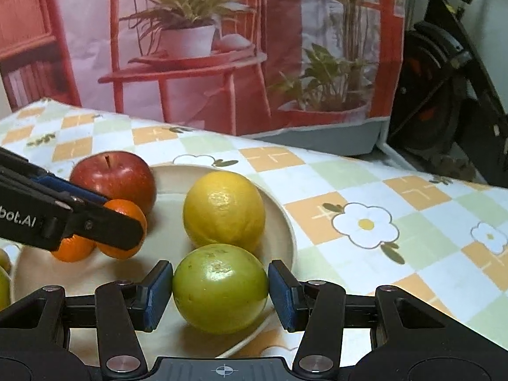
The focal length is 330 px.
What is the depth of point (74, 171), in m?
0.237
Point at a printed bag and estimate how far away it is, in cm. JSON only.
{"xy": [191, 16], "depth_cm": 76.3}
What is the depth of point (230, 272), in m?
0.128
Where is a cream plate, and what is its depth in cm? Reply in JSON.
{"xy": [279, 217], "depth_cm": 22.7}
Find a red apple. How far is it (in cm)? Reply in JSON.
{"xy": [113, 175], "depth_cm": 22.7}
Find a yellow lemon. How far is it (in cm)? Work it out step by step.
Location: (223, 211)
Opposite edges: (183, 205), (265, 216)
Size in the image = √((265 - 183)² + (216 - 205)²) = 83 px
True size ≈ 5.3 cm
Distance from the camera = focal length × true size / size in the image = 330 × 5.3 / 83 = 21.1 cm
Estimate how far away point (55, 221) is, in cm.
11.5
